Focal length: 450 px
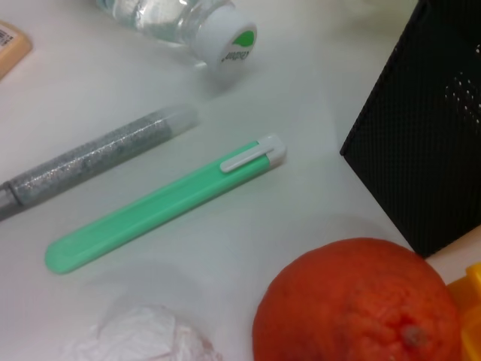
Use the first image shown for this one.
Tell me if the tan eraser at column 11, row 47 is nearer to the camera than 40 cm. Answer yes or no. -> yes
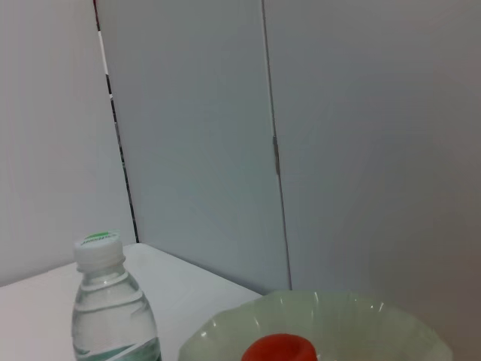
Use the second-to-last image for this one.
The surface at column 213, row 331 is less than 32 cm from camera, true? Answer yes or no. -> yes
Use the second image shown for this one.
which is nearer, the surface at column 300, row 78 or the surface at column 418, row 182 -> the surface at column 418, row 182
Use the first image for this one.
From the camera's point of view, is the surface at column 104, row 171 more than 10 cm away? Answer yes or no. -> yes
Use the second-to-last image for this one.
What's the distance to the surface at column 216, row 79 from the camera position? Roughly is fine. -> I'd say 27 cm.
